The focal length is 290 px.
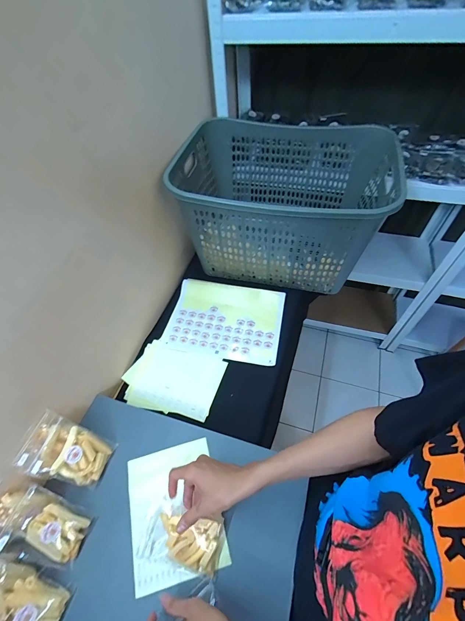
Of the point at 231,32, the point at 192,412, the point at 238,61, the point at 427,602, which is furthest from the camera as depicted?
the point at 238,61

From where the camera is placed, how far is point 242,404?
71.4 cm

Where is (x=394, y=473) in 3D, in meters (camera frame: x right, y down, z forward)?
(0.180, 0.180, 0.318)

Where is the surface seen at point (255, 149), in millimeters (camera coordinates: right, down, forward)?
(76, -541, 966)

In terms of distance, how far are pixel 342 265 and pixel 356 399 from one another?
1021 mm

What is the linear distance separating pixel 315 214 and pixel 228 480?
0.54 meters

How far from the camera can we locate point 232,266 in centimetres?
88.2

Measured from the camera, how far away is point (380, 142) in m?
0.84

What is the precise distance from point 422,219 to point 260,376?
1066 millimetres

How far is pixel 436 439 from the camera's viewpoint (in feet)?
0.91

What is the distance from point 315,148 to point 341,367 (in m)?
1.15

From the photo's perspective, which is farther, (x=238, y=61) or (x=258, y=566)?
(x=238, y=61)

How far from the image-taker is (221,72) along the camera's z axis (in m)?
0.83

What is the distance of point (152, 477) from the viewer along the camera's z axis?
0.58m

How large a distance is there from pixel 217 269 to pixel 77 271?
39.7 centimetres

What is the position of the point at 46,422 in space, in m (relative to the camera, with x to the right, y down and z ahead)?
(-0.340, 0.205, 0.526)

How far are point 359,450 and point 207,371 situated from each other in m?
0.43

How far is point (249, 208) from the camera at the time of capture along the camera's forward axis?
0.66m

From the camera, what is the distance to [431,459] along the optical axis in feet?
0.90

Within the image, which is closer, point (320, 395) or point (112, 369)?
point (112, 369)

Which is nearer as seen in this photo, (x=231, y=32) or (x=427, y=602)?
(x=427, y=602)

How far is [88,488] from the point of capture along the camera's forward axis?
1.818ft

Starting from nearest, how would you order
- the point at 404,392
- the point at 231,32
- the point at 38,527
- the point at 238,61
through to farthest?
the point at 38,527, the point at 231,32, the point at 238,61, the point at 404,392
